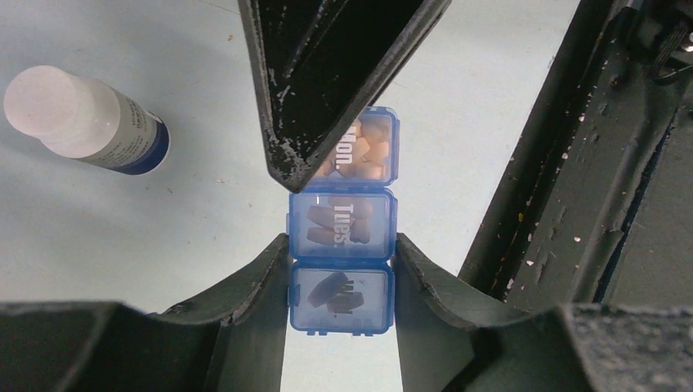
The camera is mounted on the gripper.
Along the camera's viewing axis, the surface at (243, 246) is 258 millimeters out.
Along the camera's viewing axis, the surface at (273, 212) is 260 millimeters out.
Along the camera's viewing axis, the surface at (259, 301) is 84 millimeters out.
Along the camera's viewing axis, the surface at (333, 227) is 125 millimeters out.
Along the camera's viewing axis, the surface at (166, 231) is 260 millimeters out.
